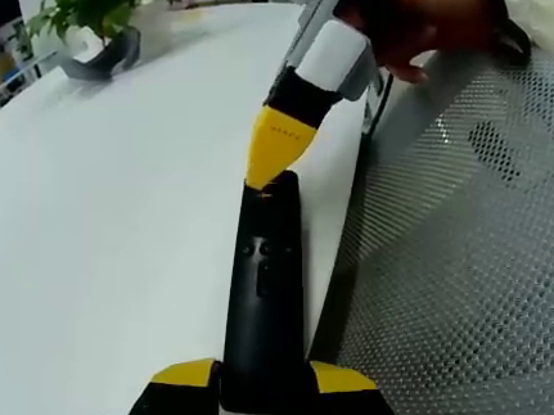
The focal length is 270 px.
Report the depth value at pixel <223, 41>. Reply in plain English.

The camera is 49.2 cm from pixel <223, 41>.

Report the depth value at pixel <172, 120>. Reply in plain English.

The camera is 26.7 cm from pixel <172, 120>.

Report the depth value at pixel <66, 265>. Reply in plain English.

The camera is 15.0 cm from pixel <66, 265>.

